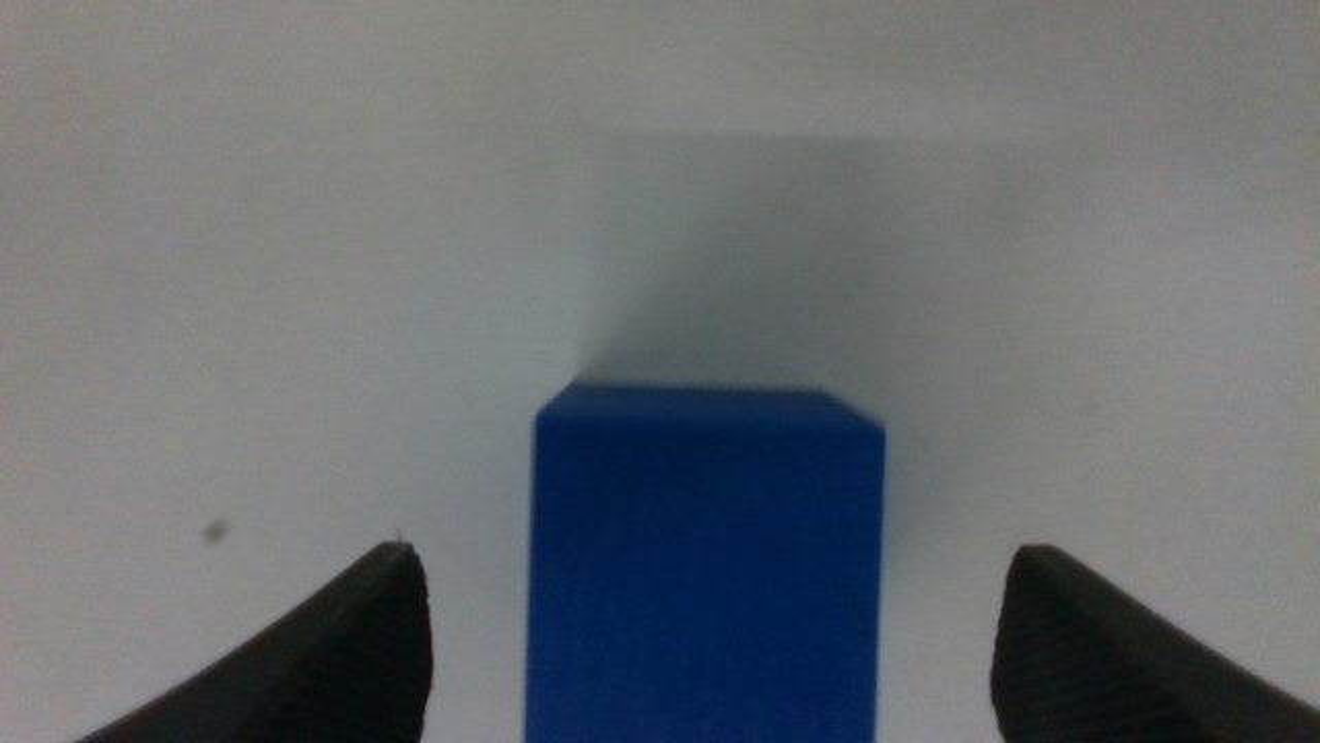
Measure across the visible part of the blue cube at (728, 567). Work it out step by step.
Real size ≈ 4.7 cm
Edge pixels: (529, 561), (879, 573)
Apparent size = √((879 − 529)² + (573 − 561)²) = 350 px
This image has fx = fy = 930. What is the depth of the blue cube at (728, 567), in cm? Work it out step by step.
Distance from the camera = focal length × real size ÷ apparent size = 930 × 4.7 ÷ 350 = 12.5 cm
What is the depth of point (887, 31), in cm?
17.2
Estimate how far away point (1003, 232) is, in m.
0.172
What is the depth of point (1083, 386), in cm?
17.4
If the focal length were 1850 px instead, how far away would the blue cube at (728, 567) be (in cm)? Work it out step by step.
Distance from the camera = focal length × real size ÷ apparent size = 1850 × 4.7 ÷ 350 = 24.8 cm
